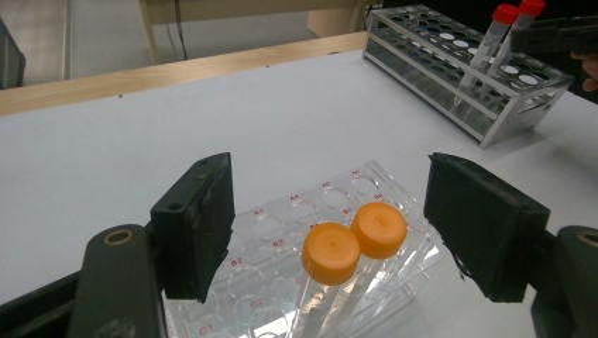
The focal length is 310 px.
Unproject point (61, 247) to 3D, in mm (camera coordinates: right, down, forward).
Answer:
(-180, 59, 230)

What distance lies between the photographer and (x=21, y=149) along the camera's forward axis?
0.29 meters

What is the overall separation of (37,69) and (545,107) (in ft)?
7.23

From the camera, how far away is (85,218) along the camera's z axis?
248 mm

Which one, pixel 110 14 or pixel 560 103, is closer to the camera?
pixel 560 103

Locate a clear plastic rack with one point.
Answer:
(275, 227)

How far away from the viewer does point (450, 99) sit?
38.4 centimetres

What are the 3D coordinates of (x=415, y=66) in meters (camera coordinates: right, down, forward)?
(0.164, -0.144, 0.431)

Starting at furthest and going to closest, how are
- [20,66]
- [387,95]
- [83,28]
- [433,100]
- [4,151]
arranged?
[83,28] > [20,66] > [387,95] > [433,100] > [4,151]

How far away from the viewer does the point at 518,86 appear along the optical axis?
322 millimetres

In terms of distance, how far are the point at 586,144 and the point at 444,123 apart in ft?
0.57

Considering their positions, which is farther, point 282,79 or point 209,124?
point 282,79

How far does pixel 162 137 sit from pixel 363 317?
0.852ft

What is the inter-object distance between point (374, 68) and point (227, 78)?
22.3cm

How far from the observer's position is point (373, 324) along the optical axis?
208 millimetres

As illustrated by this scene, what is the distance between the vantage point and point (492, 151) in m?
0.35

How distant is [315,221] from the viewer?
181 millimetres

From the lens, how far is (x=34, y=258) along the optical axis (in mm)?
222
